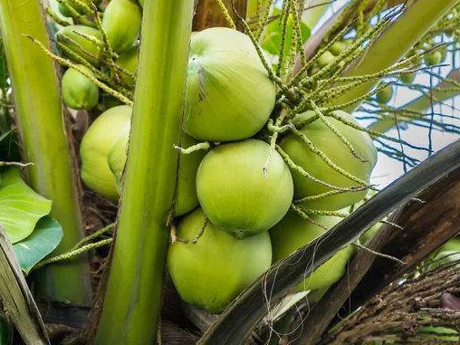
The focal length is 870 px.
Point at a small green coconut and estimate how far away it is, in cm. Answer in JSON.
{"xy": [122, 23], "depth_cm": 173.8}
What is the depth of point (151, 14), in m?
1.426
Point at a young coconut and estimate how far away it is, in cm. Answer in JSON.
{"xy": [225, 87], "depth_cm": 145.2}
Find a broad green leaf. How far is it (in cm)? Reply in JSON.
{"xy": [18, 205], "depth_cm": 168.2}
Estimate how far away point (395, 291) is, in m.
1.764
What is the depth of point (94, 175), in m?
1.741
